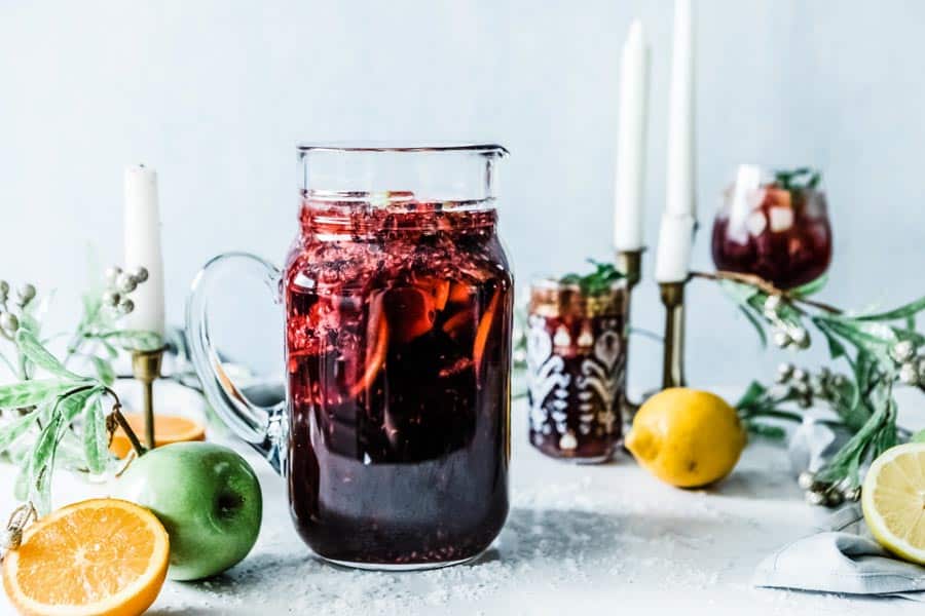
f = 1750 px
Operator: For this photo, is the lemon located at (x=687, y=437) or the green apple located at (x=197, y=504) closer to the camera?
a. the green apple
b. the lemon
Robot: a
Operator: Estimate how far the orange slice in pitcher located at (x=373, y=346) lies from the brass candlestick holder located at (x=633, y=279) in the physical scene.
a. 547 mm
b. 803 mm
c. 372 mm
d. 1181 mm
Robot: c
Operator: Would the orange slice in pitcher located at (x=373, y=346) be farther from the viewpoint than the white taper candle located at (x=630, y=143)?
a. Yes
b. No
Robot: b
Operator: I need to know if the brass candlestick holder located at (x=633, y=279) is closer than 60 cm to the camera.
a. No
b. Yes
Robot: a
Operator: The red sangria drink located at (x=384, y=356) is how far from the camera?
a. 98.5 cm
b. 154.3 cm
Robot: a
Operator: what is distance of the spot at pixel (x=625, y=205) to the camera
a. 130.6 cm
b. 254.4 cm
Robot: a
